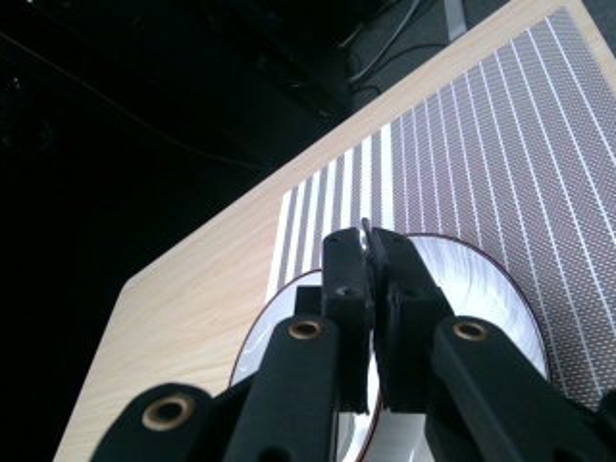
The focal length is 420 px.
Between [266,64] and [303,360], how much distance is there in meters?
1.786

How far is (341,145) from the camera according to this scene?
0.426 meters

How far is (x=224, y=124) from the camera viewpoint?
5.290 feet

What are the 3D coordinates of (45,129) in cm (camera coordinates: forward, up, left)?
(137.9, 32.9, 85.4)

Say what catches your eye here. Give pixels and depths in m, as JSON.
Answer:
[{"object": "plate", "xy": [499, 289], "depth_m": 0.197}]

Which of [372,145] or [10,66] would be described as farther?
[10,66]

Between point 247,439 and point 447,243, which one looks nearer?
point 247,439

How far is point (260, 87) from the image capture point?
1589 mm

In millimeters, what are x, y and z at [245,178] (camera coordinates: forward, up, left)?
(1746, 220, 258)

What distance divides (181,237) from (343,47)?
135.9cm

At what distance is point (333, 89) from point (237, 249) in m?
1.501

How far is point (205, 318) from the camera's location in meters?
0.475

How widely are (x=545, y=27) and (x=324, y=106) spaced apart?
1.609 metres

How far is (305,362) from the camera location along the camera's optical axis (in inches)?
2.44

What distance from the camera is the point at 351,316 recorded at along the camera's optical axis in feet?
0.255

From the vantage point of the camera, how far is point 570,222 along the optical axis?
8.27 inches

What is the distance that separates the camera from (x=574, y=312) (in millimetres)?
189

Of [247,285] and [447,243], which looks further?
[247,285]
